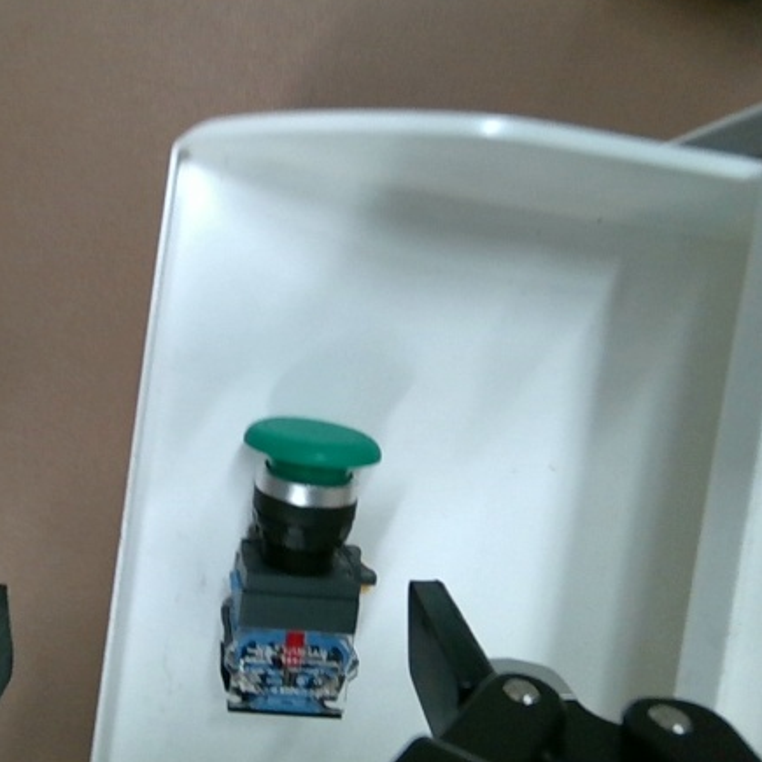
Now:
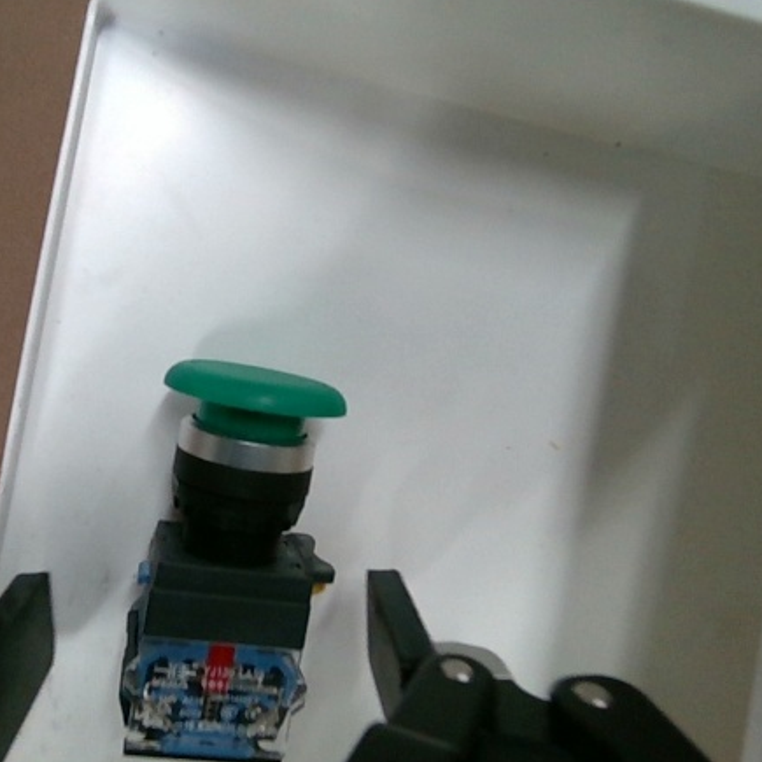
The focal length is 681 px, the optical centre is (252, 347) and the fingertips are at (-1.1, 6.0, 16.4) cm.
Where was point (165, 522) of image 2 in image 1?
[247, 541]
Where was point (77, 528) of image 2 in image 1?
[180, 545]
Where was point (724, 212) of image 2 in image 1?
[692, 272]
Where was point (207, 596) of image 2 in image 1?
[283, 597]
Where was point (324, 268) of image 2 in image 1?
[360, 339]
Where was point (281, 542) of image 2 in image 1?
[335, 554]
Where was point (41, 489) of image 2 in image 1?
[152, 518]
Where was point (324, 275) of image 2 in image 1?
[360, 344]
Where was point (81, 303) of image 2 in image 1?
[175, 380]
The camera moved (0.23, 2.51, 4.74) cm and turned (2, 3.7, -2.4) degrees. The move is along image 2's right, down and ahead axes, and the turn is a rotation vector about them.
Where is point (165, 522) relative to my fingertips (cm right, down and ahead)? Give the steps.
In image 1: (247, 541)
Lens distortion: small
Without the rotation = (247, 541) rotated by (-2, -3.7, 2.4) degrees = (194, 566)
Disparity in y = 566 - 522 = 44 px
Pixels from centre = 566 - 347 = 219 px
Depth = (focal length * move down - pixels from centre * move ahead) / disparity = (681 * 2.51 - 219 * 4.74) / 44 = (1709.31 - 1038.06) / 44 = 671.25 / 44 = 15.3 cm
Right of the camera = (x - centre x) * depth / focal length = (165 - 252) * 15.3 / 681 = -2.0 cm
Down from the camera = (y - centre y) * depth / focal length = (522 - 347) * 15.3 / 681 = 3.9 cm
Offset = (right, down, depth) - fingertips = (-2.0, 3.9, 15.3) - (-1.1, 6.0, 16.4) = (-0.9, -2.1, -1.1) cm
If I closed now, would that point be between the fingertips? no
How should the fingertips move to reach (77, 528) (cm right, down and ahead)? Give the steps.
In image 1: (180, 545)
Lens distortion: small
Without the rotation = (180, 545) rotated by (-2, -3.7, 2.4) degrees = (125, 569)
Disparity in x = 125 - 77 = 48 px
Pixels from centre = 125 - 252 = -127 px
Depth = (focal length * move right - pixels from centre * move ahead) / disparity = (681 * 0.23 - (-127) * 4.74) / 48 = (156.63 - (-601.98)) / 48 = 758.61 / 48 = 15.8 cm
Right of the camera = (x - centre x) * depth / focal length = (77 - 252) * 15.8 / 681 = -4.1 cm
Down from the camera = (y - centre y) * depth / focal length = (528 - 347) * 15.8 / 681 = 4.2 cm
Offset = (right, down, depth) - fingertips = (-4.1, 4.2, 15.8) - (-1.1, 6.0, 16.4) = (-3.0, -1.8, -0.6) cm
If I closed now, would that point be between the fingertips? no
